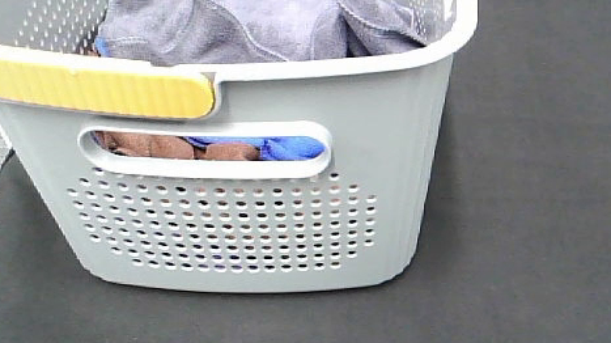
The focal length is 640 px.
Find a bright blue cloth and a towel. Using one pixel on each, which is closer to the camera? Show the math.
Bright blue cloth: pixel (292, 149), depth ≈ 42.6 cm
Towel: pixel (257, 7), depth ≈ 50.1 cm
Comparison: 42.6 < 50.1
Answer: bright blue cloth
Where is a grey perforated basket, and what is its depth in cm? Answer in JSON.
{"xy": [251, 210], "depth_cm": 35.4}
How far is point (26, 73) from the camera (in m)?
0.278
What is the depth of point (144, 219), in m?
0.364
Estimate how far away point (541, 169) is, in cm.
51.5
